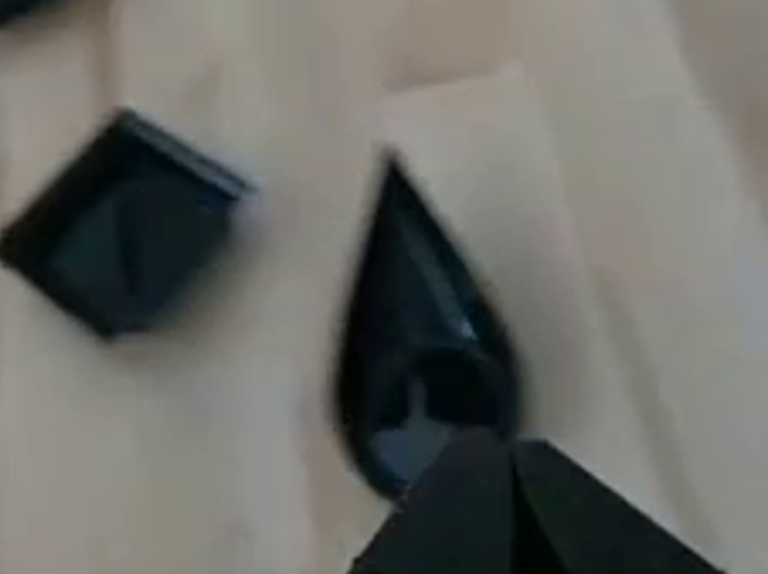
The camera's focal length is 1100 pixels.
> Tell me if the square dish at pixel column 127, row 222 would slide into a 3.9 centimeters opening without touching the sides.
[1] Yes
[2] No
[2]
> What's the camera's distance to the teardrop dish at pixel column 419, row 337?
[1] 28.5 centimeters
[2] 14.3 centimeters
[1]
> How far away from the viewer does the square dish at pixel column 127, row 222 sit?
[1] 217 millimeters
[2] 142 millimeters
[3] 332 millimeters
[3]
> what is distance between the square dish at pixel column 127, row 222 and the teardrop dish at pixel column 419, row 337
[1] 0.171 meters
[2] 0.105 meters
[2]
